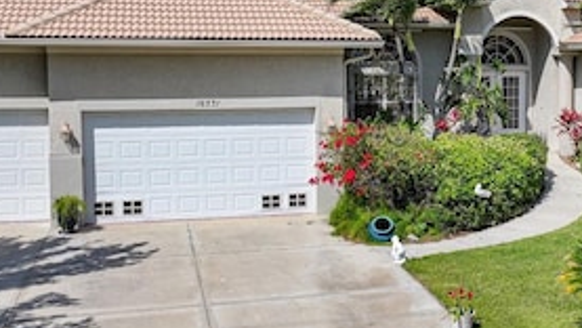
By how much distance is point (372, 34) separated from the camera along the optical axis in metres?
18.5

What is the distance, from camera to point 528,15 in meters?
23.9

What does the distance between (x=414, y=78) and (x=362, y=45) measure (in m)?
5.86

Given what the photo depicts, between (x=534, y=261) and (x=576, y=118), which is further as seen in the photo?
(x=576, y=118)

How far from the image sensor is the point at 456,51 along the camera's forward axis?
74.7 ft

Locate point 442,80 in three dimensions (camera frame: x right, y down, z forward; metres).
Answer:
(4.09, -2.24, 23.18)

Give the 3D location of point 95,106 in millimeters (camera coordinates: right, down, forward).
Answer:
(-3845, -1171, 18179)

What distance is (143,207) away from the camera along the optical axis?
18641mm

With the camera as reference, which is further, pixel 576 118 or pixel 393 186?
pixel 576 118

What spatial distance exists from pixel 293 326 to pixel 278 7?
957 cm

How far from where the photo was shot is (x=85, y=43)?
17334mm

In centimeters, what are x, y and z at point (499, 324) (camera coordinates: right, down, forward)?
(270, 209, 1112)

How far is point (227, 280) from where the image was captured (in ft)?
45.8

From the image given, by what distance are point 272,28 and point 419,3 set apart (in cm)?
491

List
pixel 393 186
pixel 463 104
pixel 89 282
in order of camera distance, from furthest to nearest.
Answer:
1. pixel 463 104
2. pixel 393 186
3. pixel 89 282

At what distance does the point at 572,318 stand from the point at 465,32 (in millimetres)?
13553

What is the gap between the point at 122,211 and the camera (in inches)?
732

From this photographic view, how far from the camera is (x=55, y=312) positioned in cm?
1261

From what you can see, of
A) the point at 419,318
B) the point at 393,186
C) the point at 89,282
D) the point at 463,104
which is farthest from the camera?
the point at 463,104

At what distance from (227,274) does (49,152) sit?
19.2 feet

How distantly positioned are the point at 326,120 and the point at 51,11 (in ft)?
19.9

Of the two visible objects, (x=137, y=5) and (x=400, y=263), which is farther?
(x=137, y=5)

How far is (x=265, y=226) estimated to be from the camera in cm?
1804
